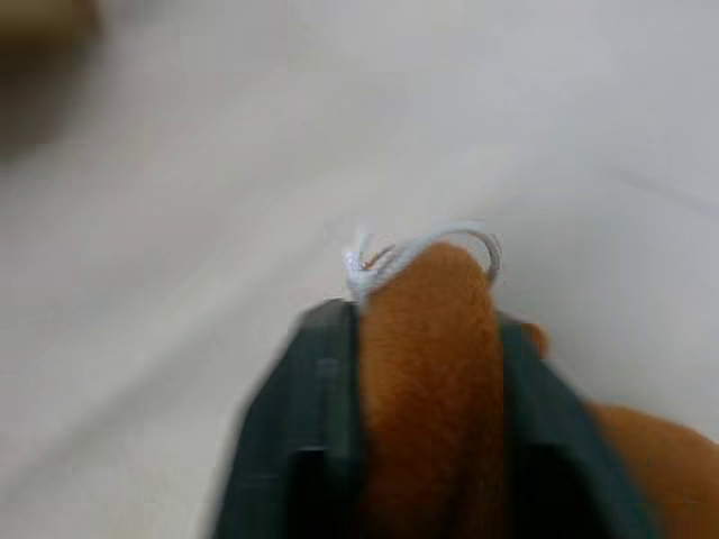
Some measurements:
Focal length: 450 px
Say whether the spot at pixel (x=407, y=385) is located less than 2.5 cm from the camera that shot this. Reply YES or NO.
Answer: NO
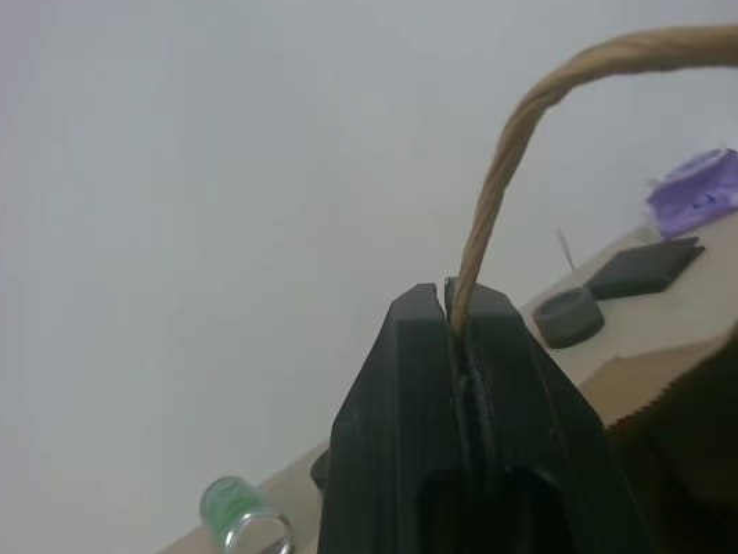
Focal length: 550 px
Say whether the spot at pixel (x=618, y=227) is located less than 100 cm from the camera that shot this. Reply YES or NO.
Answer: YES
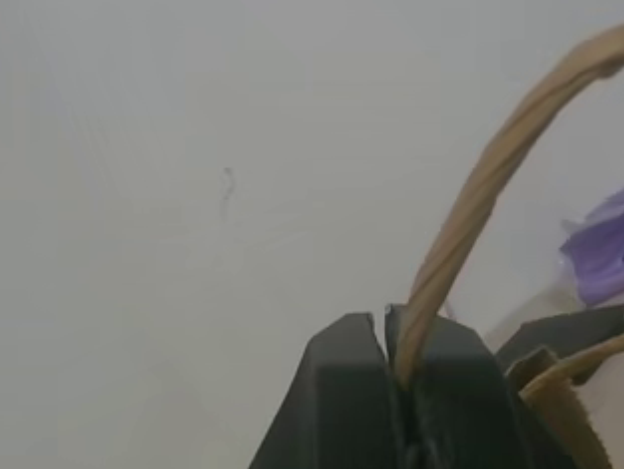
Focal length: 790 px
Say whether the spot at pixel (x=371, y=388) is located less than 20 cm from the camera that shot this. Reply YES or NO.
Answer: YES
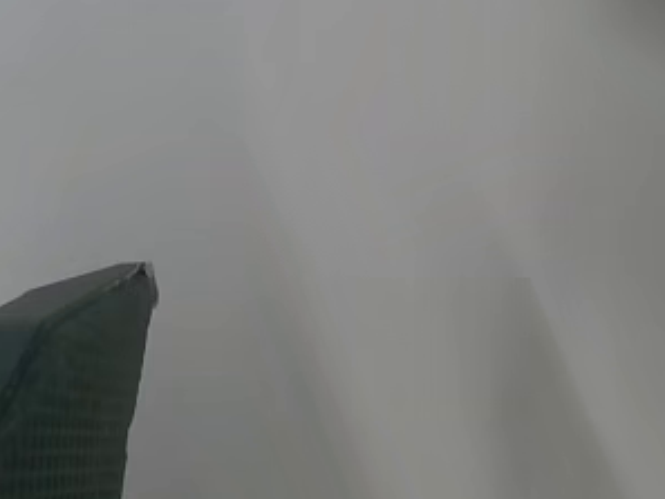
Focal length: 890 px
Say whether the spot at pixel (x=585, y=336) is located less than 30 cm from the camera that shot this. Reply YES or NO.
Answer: YES
